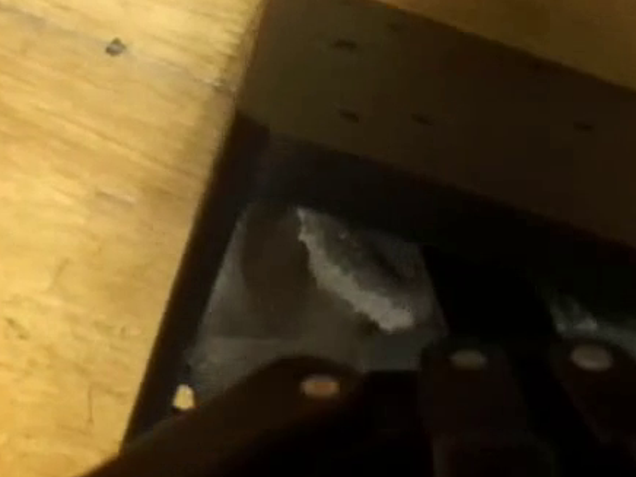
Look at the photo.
Guess how far pixel (635, 272) is from the lens. Roughly is fine. Tell me briefly.
16 centimeters or so.
How far into the scene is pixel (127, 193), counting from the camera? Roughly is fine. Tell me briefly.
Roughly 29 centimeters.
Find the distance between pixel (635, 272) and pixel (245, 423). Roughly is fine. Tell me briefly.
It's about 7 centimeters.
is pixel (400, 66) further away than 30 centimeters from cam
Reply YES or NO.
NO.
From the camera, how far is pixel (56, 368)? Roughly is fine. Tell me briefly.
31 centimeters from the camera.
the depth at pixel (245, 423)? Roughly is fine. Tell me briefly.
Looks like 11 centimeters.
I'd like the distance from the camera to pixel (413, 429). Roughly is fine. Tell me briefly.
Maybe 12 centimeters.
10 centimeters — is pixel (588, 280) closer than that to the camera? Reply YES or NO.
NO.
